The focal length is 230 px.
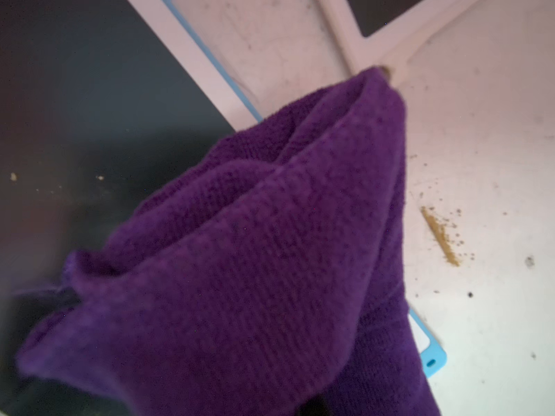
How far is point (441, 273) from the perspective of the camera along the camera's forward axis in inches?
4.91

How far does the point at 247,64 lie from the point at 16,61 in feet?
0.287

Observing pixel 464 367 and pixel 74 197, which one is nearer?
pixel 74 197

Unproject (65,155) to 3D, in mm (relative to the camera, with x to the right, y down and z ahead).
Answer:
(-87, -20, 93)

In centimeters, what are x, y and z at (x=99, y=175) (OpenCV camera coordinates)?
(-7.5, -1.3, 9.6)

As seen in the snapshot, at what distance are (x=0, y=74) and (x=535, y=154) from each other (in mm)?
234

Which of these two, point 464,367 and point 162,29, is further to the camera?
point 464,367

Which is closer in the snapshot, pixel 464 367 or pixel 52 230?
pixel 52 230

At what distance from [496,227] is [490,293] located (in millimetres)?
35

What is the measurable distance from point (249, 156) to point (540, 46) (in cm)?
13.9

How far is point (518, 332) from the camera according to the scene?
13.8 centimetres

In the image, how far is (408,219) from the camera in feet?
0.384

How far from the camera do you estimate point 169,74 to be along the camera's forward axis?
92 mm

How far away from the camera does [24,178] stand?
9.2 centimetres

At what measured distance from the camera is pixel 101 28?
3.40 inches

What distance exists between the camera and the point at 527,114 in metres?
0.113

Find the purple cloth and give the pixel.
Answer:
(250, 269)

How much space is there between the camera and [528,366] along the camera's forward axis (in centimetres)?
14.3
